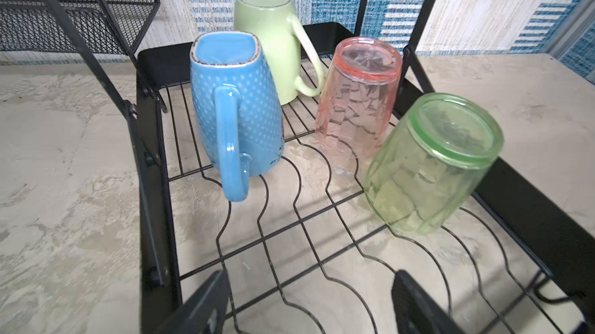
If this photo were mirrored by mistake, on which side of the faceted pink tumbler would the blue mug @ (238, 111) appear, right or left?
right
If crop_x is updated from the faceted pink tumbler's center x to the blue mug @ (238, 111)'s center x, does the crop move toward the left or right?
left
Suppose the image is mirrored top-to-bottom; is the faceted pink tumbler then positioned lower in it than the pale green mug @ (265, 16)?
no
